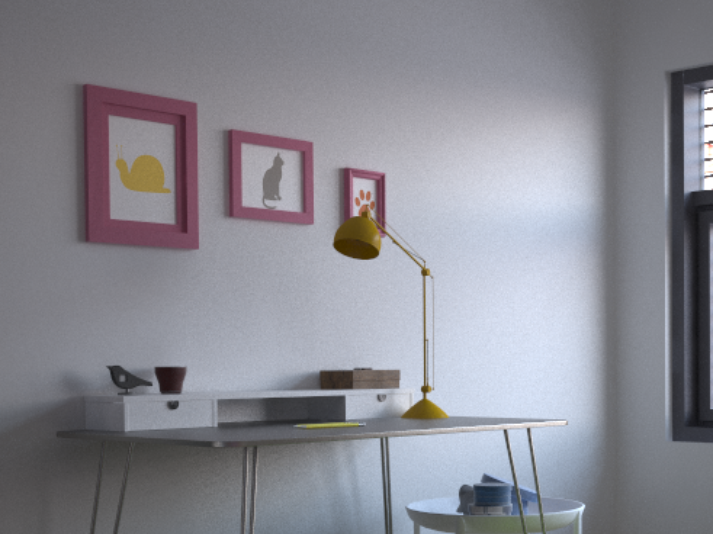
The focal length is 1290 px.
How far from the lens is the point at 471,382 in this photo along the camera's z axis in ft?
15.7

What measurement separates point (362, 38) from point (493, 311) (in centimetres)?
113

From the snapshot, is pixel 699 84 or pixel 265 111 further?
pixel 699 84

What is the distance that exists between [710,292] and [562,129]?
2.98 feet

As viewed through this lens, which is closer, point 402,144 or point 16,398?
point 16,398

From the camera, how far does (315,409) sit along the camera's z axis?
4.18 meters

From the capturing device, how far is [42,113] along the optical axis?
3.67 m

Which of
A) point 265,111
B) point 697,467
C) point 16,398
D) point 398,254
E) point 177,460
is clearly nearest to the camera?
point 16,398

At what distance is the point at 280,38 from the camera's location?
14.0ft

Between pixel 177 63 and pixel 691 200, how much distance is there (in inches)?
92.7

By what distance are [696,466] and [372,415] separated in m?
1.65

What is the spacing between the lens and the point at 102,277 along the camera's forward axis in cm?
375

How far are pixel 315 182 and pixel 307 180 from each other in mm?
55

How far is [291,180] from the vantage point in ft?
13.9

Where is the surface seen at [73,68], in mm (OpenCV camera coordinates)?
(-783, -545, 3741)

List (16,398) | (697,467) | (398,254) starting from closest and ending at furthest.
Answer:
(16,398) < (398,254) < (697,467)

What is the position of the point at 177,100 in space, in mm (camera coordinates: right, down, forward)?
(-524, -487, 3948)

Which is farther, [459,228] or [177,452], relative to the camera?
[459,228]

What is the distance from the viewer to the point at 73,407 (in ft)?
12.0

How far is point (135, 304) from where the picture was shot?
3.82m

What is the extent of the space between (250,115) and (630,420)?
220 cm

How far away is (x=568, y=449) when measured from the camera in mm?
5161

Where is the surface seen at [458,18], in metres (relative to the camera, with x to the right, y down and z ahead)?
(0.38, -0.91, 4.85)
